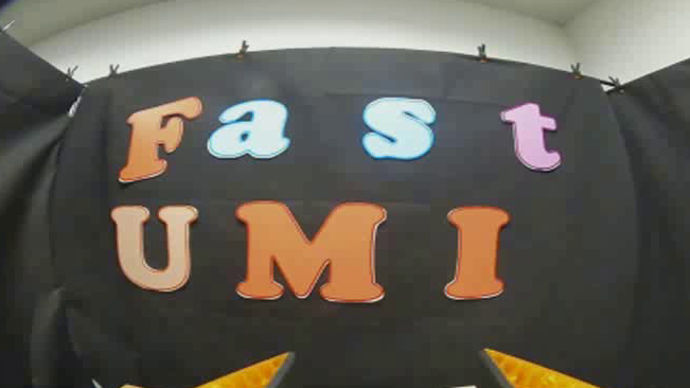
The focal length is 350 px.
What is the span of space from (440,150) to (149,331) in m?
0.95

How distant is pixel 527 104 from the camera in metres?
0.91

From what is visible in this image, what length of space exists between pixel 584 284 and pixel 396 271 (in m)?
0.55

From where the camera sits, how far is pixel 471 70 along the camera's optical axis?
933mm

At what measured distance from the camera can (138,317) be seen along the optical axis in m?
0.78

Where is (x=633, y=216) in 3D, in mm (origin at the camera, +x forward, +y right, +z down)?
(808, 889, 47)

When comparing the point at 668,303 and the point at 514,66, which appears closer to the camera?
the point at 668,303

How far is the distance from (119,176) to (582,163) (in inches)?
53.60

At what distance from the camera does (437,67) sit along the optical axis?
0.93m

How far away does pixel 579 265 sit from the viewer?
2.573 ft

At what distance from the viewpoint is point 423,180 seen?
839 millimetres

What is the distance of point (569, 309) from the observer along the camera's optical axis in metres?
0.76

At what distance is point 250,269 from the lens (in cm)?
79.6

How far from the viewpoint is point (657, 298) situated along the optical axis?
26.07 inches

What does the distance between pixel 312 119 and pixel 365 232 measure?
0.36 metres

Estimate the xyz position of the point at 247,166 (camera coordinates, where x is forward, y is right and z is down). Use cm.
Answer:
(85.6, -24.7, -8.3)

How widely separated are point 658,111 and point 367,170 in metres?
1.01

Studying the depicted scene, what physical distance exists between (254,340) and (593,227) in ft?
3.25

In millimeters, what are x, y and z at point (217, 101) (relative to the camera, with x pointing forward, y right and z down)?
(908, -362, -307)
